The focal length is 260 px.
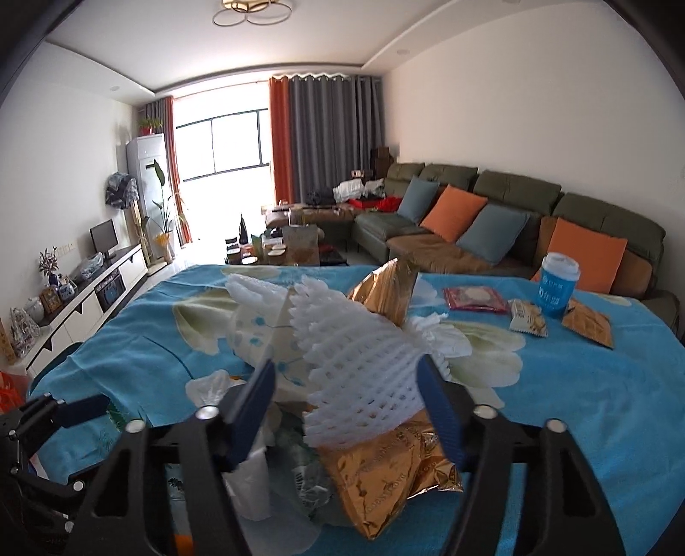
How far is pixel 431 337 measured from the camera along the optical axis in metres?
0.216

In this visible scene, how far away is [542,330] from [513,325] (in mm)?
38

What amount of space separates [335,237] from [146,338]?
2194mm

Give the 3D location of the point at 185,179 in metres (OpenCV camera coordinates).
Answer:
(-2.283, -1.667, 2.984)

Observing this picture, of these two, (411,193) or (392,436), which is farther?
(411,193)

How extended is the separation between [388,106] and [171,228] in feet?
10.795

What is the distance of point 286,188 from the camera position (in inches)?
128.93

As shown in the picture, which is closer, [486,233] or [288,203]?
[486,233]

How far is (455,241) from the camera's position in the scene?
1539mm

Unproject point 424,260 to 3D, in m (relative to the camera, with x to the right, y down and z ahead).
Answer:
(0.410, -0.185, 1.297)

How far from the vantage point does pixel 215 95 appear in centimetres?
251.5

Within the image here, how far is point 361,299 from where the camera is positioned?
0.162m

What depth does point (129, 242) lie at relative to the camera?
89.66 inches

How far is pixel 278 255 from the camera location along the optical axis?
102.1cm

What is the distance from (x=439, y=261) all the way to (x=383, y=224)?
772mm

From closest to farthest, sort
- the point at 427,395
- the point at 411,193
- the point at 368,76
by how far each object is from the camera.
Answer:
the point at 427,395 < the point at 411,193 < the point at 368,76

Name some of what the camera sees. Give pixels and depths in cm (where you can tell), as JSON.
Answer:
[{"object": "gold foil bag", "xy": [385, 475], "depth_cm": 10.2}, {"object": "white foam net", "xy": [360, 364]}, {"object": "blue cup", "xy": [557, 287], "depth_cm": 24.6}]

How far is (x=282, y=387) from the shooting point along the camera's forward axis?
0.144 meters
